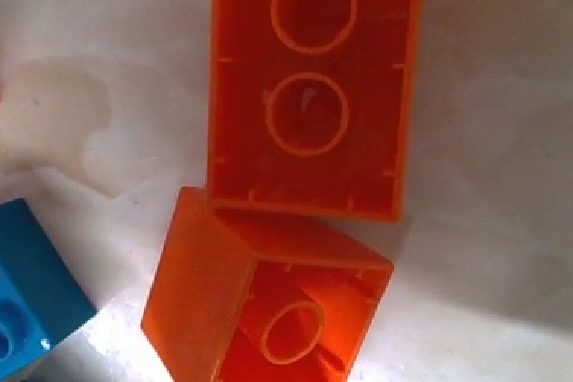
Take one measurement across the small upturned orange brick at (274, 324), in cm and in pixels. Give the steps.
Real size ~ 4.1 cm
Edge pixels: (152, 287), (359, 350)
Size in the image = sqrt((359 - 152)**2 + (350 - 287)**2) = 216 px
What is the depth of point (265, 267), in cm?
10.0
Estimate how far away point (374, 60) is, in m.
0.092
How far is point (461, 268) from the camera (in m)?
0.115
